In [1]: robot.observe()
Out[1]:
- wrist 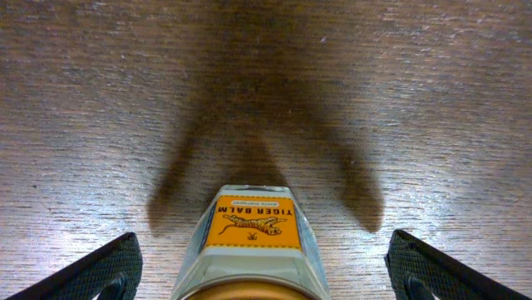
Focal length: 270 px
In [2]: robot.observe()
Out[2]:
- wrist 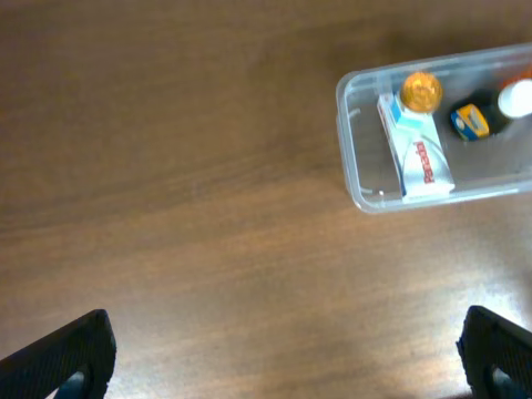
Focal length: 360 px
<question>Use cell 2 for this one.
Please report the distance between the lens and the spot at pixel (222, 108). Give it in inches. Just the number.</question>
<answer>17.3</answer>
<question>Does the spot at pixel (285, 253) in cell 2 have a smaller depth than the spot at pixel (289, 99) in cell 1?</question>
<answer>No</answer>
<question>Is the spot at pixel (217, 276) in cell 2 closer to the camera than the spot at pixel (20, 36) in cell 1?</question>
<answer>No</answer>
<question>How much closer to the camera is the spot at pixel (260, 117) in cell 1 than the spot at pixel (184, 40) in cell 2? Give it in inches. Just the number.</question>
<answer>13.9</answer>
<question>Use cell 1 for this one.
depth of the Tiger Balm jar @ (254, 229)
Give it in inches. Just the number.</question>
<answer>2.8</answer>
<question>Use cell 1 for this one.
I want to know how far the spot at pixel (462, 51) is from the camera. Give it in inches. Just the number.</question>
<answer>3.2</answer>
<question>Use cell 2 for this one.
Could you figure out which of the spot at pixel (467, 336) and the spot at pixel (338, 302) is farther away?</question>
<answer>spot at pixel (338, 302)</answer>
